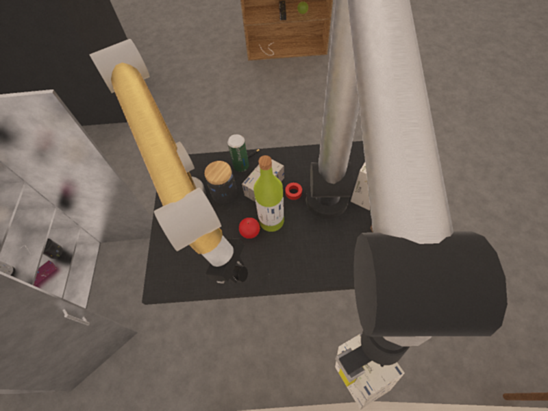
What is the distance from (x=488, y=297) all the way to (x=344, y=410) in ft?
2.26

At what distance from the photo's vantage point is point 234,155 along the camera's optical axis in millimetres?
1056

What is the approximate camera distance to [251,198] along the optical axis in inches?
42.35

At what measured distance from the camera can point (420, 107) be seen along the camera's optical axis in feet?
1.18

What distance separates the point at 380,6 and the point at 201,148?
201.3 cm

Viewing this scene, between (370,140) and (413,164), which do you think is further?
(370,140)

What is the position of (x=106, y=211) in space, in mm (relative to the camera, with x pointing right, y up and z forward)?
(-837, -29, 1685)

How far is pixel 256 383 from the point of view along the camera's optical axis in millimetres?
1587

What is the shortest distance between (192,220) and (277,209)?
1.174 feet

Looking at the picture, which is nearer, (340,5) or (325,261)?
(340,5)

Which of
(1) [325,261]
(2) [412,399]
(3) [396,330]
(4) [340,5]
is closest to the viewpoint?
(3) [396,330]

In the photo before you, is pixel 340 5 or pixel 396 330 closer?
pixel 396 330

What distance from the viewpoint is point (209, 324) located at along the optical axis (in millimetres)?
1731

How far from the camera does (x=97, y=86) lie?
2.17 metres

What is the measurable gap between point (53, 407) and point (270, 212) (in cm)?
152.6

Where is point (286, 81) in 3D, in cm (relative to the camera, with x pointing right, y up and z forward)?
(9.8, 96.1, 260.6)

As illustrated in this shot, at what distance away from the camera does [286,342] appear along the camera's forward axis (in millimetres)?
1671

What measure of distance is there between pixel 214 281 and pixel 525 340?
1.60m

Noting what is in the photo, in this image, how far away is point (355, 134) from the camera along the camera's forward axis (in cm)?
231.2

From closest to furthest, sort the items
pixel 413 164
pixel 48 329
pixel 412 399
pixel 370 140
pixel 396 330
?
pixel 396 330 → pixel 413 164 → pixel 370 140 → pixel 48 329 → pixel 412 399

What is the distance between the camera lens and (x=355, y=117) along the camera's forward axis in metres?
0.74

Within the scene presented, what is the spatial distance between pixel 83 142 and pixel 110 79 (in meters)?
0.64

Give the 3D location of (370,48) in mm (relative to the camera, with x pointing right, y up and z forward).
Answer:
(113, 183, 393)
